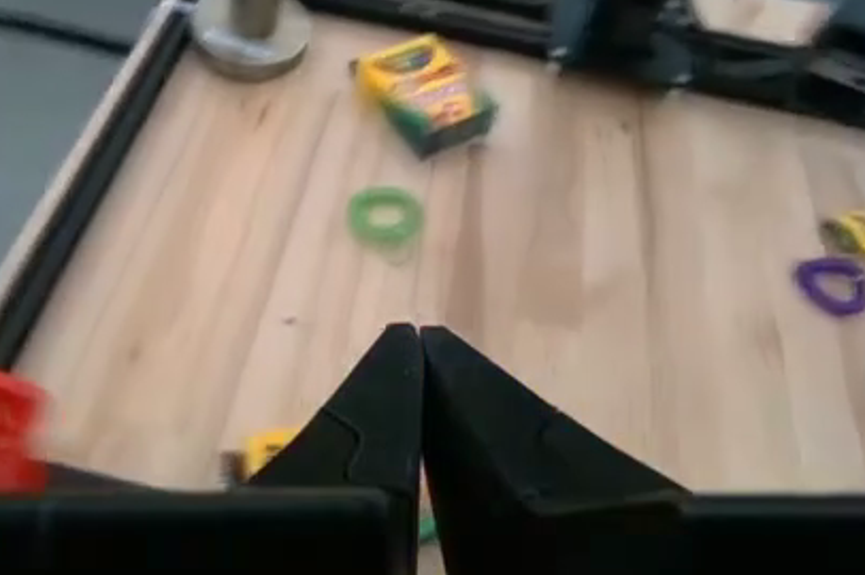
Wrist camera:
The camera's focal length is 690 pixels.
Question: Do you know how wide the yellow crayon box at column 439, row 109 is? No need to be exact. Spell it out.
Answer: ten centimetres

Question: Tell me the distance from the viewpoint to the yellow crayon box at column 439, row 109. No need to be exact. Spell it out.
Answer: fifty-three centimetres

